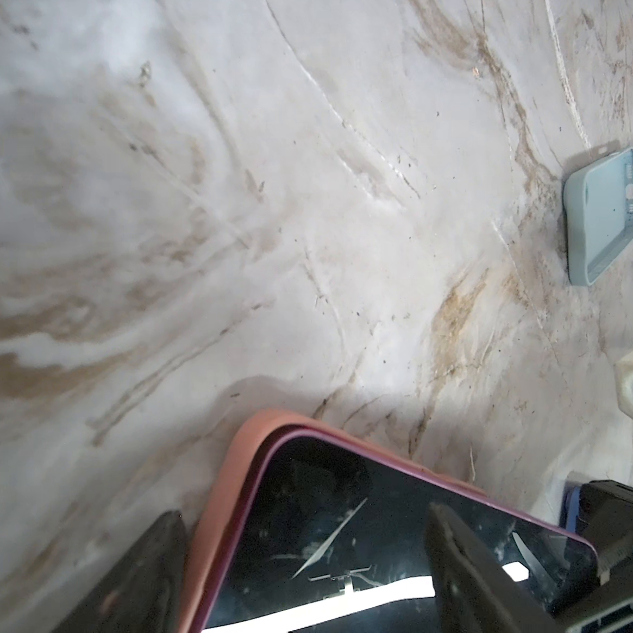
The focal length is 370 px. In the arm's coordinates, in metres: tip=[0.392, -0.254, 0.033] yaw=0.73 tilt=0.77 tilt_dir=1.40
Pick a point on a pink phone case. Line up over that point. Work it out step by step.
Pink phone case: pixel (212, 534)
Spot straight below the gripper: (280, 519)
Error right in the image ≈ -0.017 m
Error up in the image ≈ -0.001 m
Image right, in the arm's axes = (cos(yaw), sin(yaw)) = (cos(0.73), sin(0.73)) = (0.745, 0.667)
Image up, in the arm's axes = (-sin(yaw), cos(yaw)) = (-0.667, 0.745)
Move = error right × image right + error up × image up = -0.017 × (0.745, 0.667) + (-0.001) × (-0.667, 0.745) = (-0.012, -0.012) m
Target = tip + move = (0.392, -0.254) + (-0.012, -0.012) = (0.380, -0.266) m
Distance to move = √((-0.012)² + (-0.012)²) = 0.017 m
Lined up to begin with (within 0.02 m)? 0.017 < 0.02, so yes
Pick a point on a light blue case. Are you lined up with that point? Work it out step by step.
Light blue case: pixel (600, 194)
Spot straight below the gripper: (280, 519)
Error right in the image ≈ 0.303 m
Error up in the image ≈ 0.141 m
Image right, in the arm's axes = (cos(yaw), sin(yaw)) = (cos(0.73), sin(0.73)) = (0.745, 0.667)
Image up, in the arm's axes = (-sin(yaw), cos(yaw)) = (-0.667, 0.745)
Move = error right × image right + error up × image up = 0.303 × (0.745, 0.667) + 0.141 × (-0.667, 0.745) = (0.132, 0.307) m
Target = tip + move = (0.392, -0.254) + (0.132, 0.307) = (0.524, 0.053) m
Distance to move = √(0.132² + 0.307²) = 0.334 m
Lined up (within 0.02 m)? 0.334 ≥ 0.02, so no
